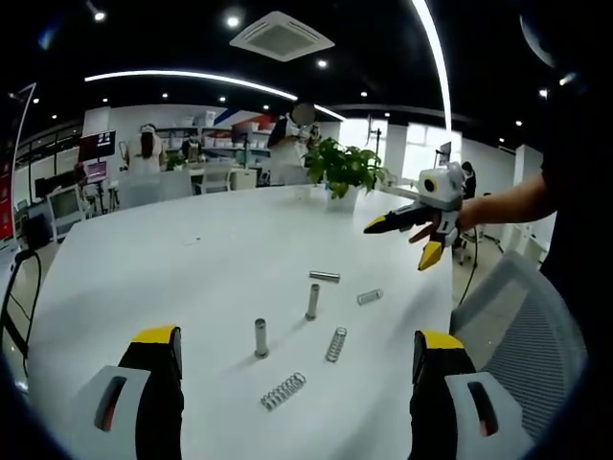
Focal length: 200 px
depth order pixel (447, 322) vs pixel (191, 144) - farther = pixel (191, 144)
pixel (447, 322)–pixel (334, 100) distance (centimeters) = 572.2
camera range to pixel (334, 100) (centimeters) = 445.9
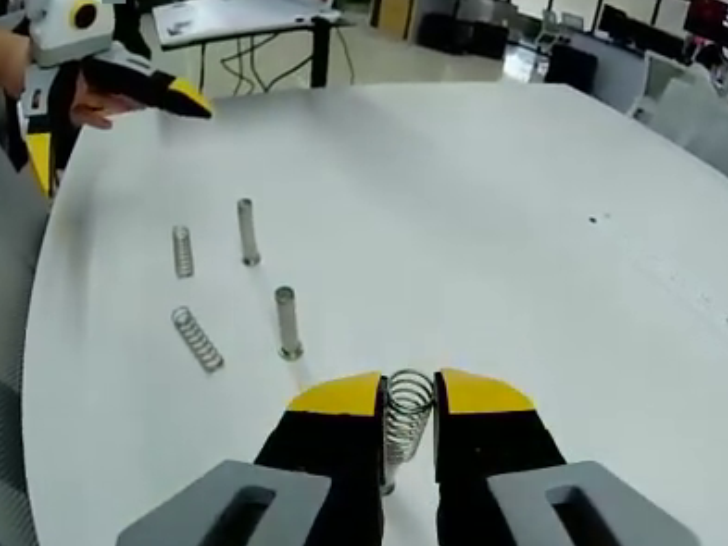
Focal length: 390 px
depth order pixel (286, 213) vs pixel (128, 254) - farther = pixel (286, 213)
pixel (523, 469)–pixel (660, 393) distance (centimeters) = 27.3
camera range to pixel (356, 324) (centimeters) = 28.6
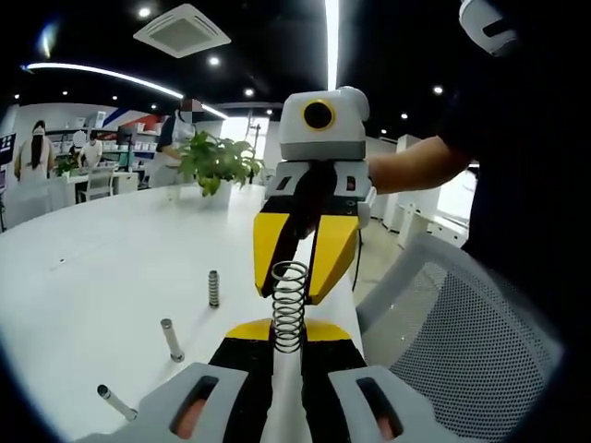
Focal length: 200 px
depth order pixel (250, 368) vs pixel (140, 234) - farther = pixel (140, 234)
pixel (157, 337)–pixel (271, 204) distance (centimeters) = 20.8
camera range to pixel (163, 113) (centimeters) = 387.8
